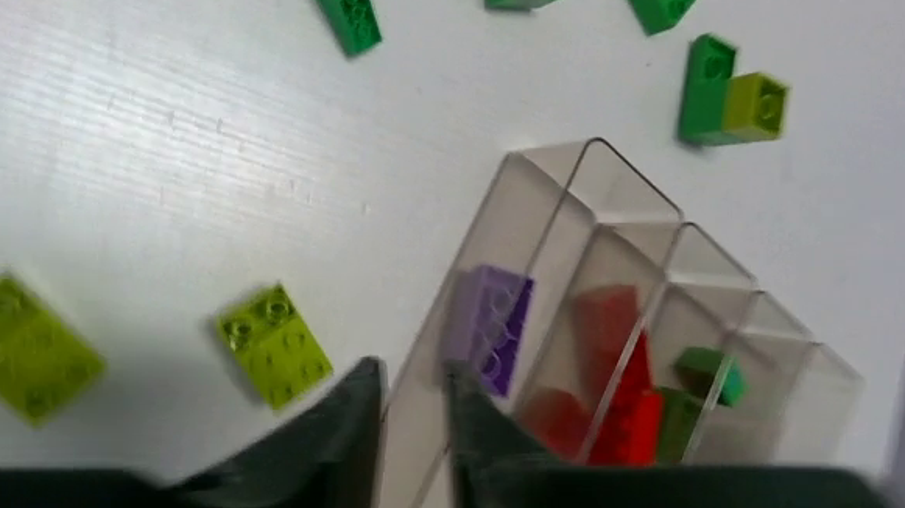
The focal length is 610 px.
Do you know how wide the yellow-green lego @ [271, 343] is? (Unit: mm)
31 mm

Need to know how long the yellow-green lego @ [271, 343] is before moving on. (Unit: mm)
46 mm

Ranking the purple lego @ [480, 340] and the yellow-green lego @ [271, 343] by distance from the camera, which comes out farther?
The purple lego

